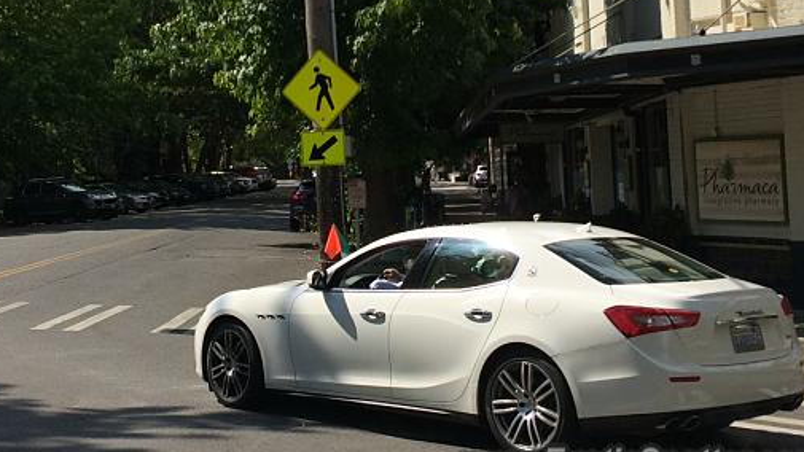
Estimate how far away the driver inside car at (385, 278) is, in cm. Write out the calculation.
Opposite edges: (370, 283), (402, 283)
Physical size ≈ 23.5 cm
Size in pixels = 402 - 370 = 32 px
Focal length ≈ 1040 px
Distance = focal length * physical size / size in pixels = 1040 * 23.5 / 32 = 763.8 cm
